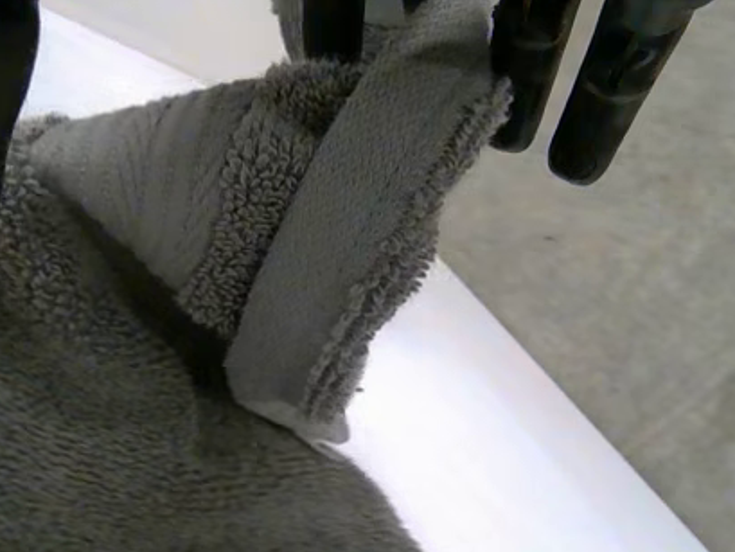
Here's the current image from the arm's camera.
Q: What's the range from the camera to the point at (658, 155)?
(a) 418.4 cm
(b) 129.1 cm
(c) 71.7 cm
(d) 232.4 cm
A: c
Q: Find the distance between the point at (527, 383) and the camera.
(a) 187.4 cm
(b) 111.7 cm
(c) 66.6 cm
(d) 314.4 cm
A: c
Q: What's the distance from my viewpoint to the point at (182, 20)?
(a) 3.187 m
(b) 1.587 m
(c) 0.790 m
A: c
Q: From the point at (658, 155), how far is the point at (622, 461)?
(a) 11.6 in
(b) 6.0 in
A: a
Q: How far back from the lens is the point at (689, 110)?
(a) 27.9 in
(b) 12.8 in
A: a
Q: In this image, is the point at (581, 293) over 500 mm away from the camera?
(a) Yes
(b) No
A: a
